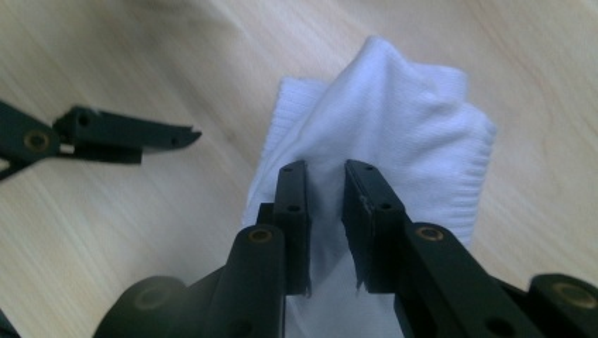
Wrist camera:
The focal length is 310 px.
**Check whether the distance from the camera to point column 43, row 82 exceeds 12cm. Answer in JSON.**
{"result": true}

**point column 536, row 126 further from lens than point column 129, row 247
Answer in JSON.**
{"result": false}

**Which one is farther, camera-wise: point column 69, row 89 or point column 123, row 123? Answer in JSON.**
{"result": "point column 69, row 89"}

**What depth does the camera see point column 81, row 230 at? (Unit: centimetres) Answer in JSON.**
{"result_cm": 15}

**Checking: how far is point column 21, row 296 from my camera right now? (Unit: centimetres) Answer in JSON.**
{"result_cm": 16}

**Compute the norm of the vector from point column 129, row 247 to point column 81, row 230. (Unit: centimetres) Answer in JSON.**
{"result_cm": 3}

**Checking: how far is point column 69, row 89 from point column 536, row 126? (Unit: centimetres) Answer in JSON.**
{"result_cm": 21}

